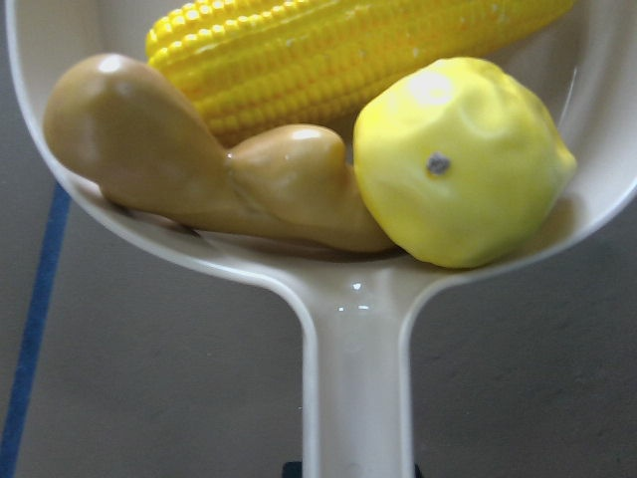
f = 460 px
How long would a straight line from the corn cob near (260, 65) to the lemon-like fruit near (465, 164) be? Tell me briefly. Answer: Straight line: 73 mm.
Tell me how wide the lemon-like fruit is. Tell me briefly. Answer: Roughly 58 mm.
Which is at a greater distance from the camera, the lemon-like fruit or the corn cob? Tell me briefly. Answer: It's the corn cob.
